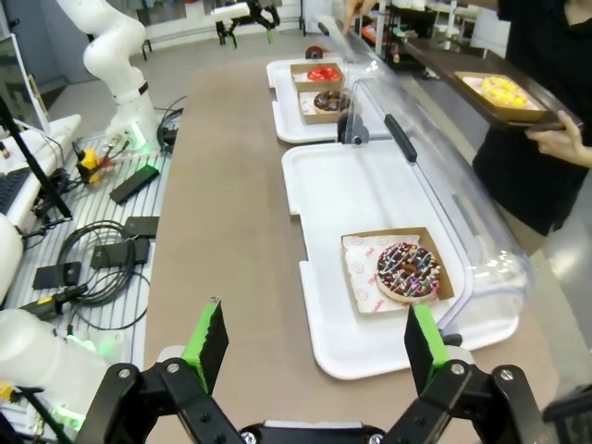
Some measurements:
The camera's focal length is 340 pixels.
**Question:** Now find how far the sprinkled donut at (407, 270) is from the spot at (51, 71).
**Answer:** approx. 4.629 m

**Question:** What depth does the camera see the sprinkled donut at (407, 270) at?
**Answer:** approx. 0.452 m

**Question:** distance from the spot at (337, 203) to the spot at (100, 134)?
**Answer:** approx. 0.973 m

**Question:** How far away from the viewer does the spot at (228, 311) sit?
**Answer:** approx. 0.467 m

